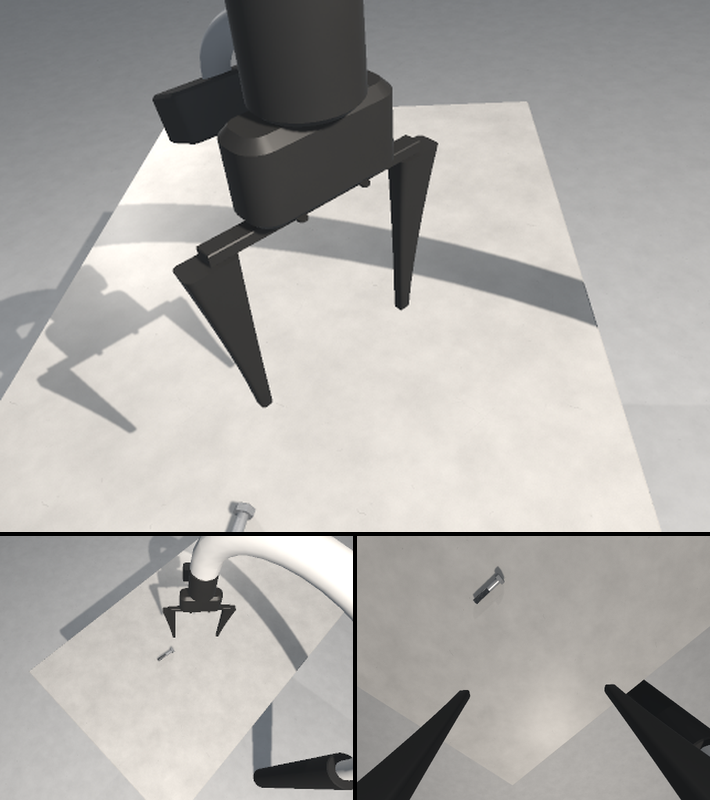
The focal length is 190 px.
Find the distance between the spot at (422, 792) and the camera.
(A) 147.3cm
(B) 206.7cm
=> A
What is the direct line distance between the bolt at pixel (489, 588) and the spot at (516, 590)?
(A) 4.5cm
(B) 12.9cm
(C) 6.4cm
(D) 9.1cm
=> A
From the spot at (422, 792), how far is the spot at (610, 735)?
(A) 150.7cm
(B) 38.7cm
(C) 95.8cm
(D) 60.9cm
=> A
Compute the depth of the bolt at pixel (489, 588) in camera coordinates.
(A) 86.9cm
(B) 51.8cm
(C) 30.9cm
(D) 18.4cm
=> C
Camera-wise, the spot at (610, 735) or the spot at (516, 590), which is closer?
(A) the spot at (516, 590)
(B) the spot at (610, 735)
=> A
